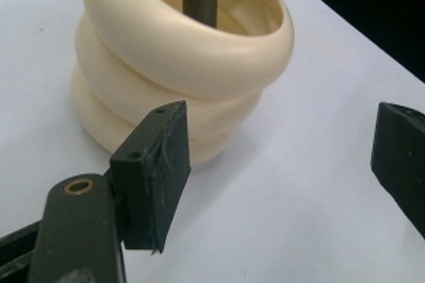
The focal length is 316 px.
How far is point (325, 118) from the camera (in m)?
0.30
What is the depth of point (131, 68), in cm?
13.3
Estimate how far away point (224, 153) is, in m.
0.22
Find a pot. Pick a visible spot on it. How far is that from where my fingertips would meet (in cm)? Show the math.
Where the fingertips would meet: at (277, 126), depth: about 11.2 cm
Pot: at (167, 70), depth: about 12.4 cm
Forward = object depth - fingertip depth = 12.4 - 11.2 = 1.2 cm
Right of the fingertips: about -4.2 cm
Down from the fingertips: about -2.2 cm
Straight-line distance = sqrt(forward^2 + right^2 + down^2) = sqrt(1.2^2 + (-4.2)^2 + (-2.2)^2) = 4.9 cm
